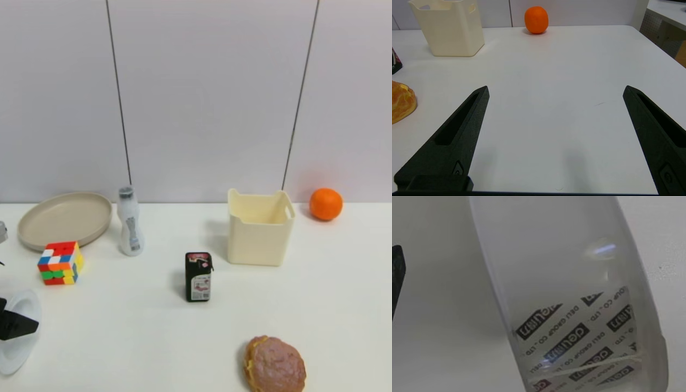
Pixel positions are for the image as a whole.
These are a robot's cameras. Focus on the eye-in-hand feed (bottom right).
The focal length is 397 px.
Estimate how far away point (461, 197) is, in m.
0.20
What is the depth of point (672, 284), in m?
0.20
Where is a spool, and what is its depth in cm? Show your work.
Position in the image: (563, 272)
Opposite edges: (493, 289), (636, 247)
Apparent size = sqrt((636 - 493)^2 + (289 - 247)^2) = 149 px
Real size: about 3.8 cm
Depth = focal length * real size / apparent size = 397 * 3.8 / 149 = 10.1 cm
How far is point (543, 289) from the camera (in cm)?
10.0
